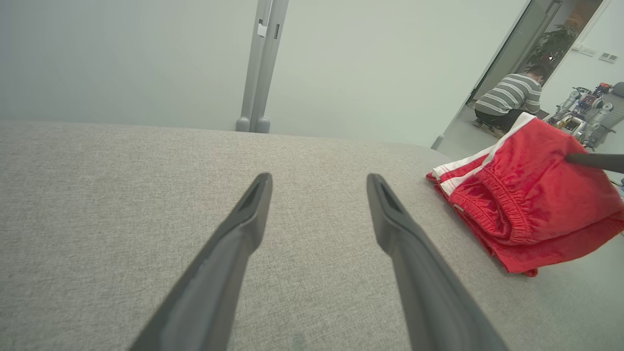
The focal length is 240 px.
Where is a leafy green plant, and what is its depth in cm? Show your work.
Position in the image: (555, 43)
Edges: (540, 63), (567, 25)
Size in pixels = √((567 − 540)² + (63 − 25)²) = 47 px
Actual size ≈ 53.6 cm
Distance = focal length × actual size / size in pixels = 240 × 53.6 / 47 = 273.7 cm
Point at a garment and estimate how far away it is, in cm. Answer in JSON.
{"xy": [516, 91], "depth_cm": 239.0}
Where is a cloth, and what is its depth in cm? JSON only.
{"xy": [538, 205], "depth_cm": 27.0}
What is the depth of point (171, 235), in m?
0.184
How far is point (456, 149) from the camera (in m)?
1.871
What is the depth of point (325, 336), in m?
0.162
